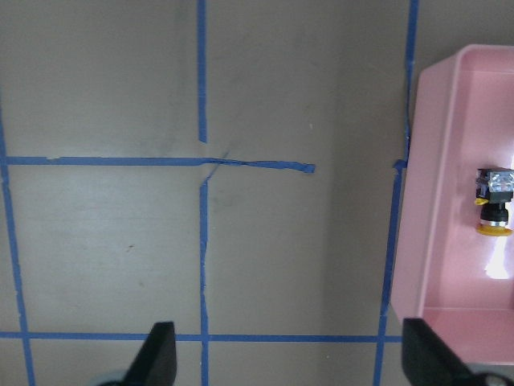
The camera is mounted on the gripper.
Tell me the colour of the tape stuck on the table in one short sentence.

The tape is blue.

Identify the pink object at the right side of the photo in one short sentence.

It is a bin with raised sides.

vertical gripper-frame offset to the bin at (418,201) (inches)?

up: 0.9in

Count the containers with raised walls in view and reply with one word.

One

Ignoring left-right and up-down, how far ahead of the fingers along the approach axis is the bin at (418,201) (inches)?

roughly 10.1in

